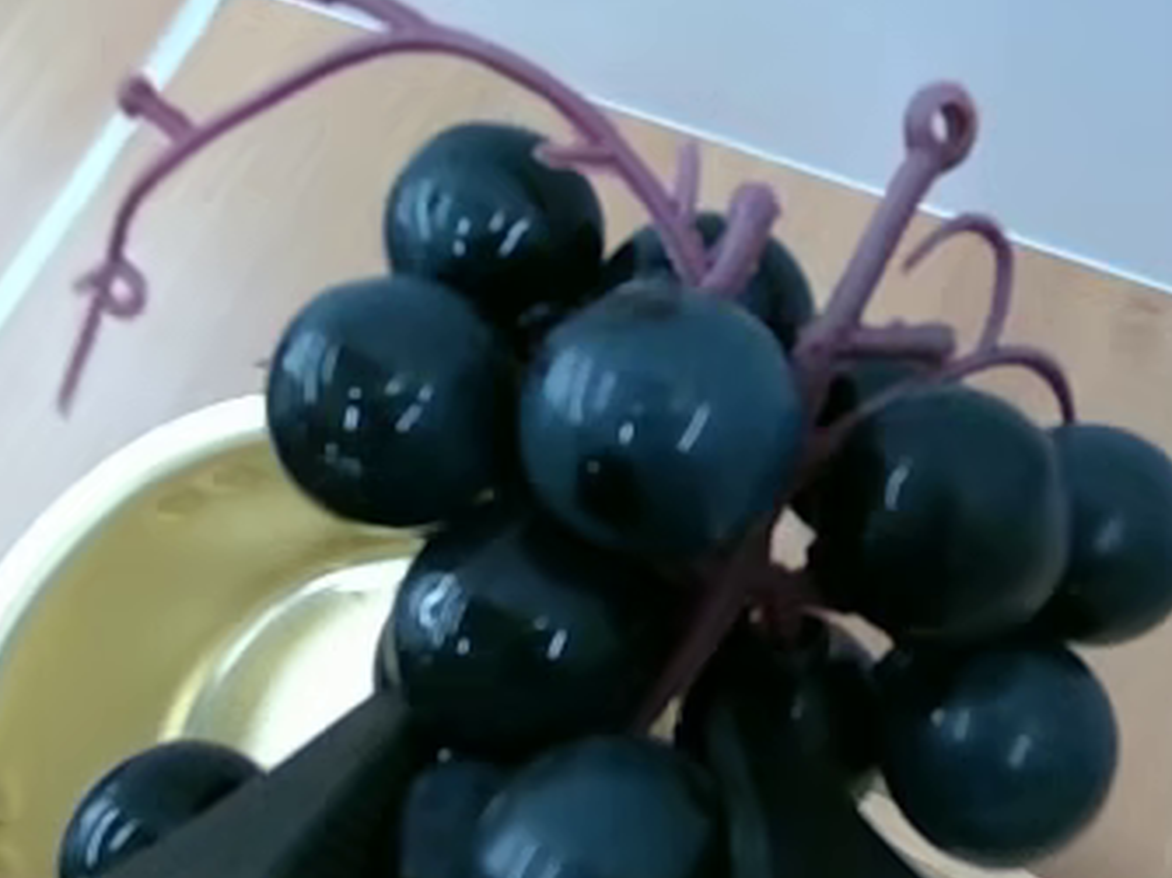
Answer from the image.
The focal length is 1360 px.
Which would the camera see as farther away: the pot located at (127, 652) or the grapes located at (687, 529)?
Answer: The pot.
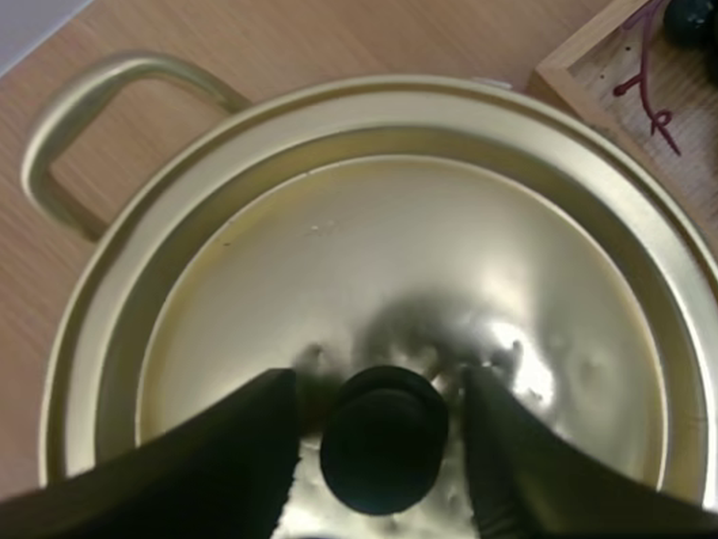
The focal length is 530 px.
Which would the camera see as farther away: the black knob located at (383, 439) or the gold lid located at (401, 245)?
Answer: The gold lid.
